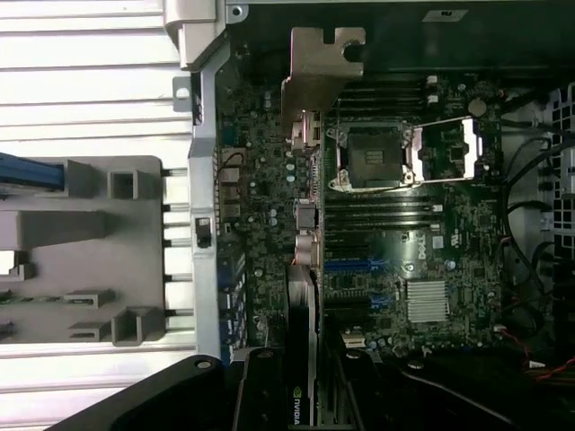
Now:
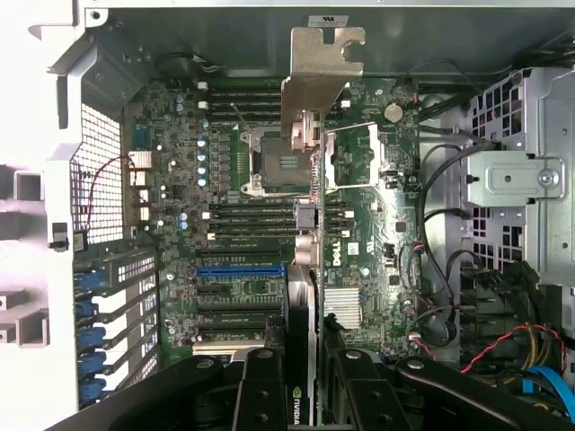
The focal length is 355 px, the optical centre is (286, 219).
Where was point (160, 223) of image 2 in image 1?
[250, 219]
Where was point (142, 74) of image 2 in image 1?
[241, 70]
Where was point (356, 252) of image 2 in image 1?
[440, 246]
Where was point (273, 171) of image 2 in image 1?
[359, 167]
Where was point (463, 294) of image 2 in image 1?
[558, 285]
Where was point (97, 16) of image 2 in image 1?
[237, 12]
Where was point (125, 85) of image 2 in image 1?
[232, 81]
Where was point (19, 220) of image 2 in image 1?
[104, 219]
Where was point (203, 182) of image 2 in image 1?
[292, 178]
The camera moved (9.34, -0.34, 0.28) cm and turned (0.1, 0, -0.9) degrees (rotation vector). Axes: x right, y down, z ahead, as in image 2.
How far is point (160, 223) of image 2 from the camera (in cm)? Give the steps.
In image 1: (250, 219)
Lens distortion: small
With the camera's turn undone = (250, 219) rotated by (-0.1, 0, 0.9) degrees = (250, 219)
Parallax in x = 250 - 160 = 90 px
Pixels from centre = 250 - 286 = -36 px
Depth = (focal length × move right - pixels from centre × move ahead) / parallax = (355 × 9.34 - (-36) × 0.28) / 90 = (3315.7 - (-10.08)) / 90 = 3325.78 / 90 = 37.0 cm
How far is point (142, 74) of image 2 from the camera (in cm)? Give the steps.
In image 1: (241, 70)
Lens distortion: small
With the camera's turn undone = (241, 70) rotated by (-0.1, 0, 0.9) degrees = (243, 70)
Parallax in x = 243 - 142 = 101 px
Pixels from centre = 243 - 286 = -43 px
Depth = (focal length × move right - pixels from centre × move ahead) / parallax = (355 × 9.34 - (-43) × 0.28) / 101 = (3315.7 - (-12.04)) / 101 = 3327.74 / 101 = 32.9 cm
